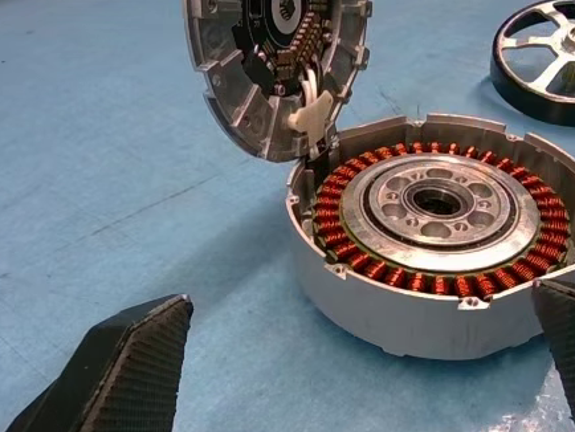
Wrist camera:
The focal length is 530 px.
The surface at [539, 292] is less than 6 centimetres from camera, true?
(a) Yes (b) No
b
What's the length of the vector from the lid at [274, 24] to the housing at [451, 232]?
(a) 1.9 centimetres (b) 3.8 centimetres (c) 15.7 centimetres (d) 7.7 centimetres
d
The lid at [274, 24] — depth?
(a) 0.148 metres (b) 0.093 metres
a
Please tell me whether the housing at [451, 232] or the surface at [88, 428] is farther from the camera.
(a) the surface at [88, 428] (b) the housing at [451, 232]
b
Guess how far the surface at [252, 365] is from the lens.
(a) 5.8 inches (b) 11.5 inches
a
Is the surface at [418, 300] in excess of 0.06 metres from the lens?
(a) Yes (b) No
a
